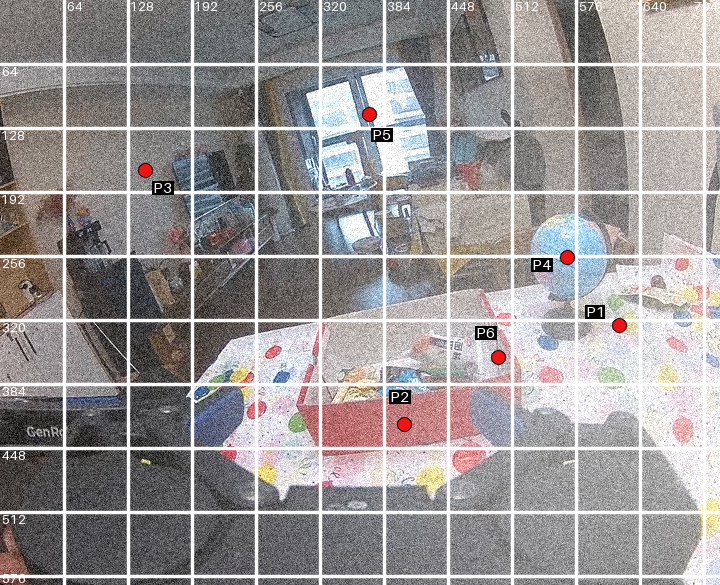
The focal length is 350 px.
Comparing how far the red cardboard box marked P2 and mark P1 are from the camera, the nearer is the red cardboard box marked P2.
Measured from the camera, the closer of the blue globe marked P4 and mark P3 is the blue globe marked P4.
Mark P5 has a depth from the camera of 4646mm.
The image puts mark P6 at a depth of 489mm.
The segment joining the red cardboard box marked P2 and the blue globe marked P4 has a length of 342mm.
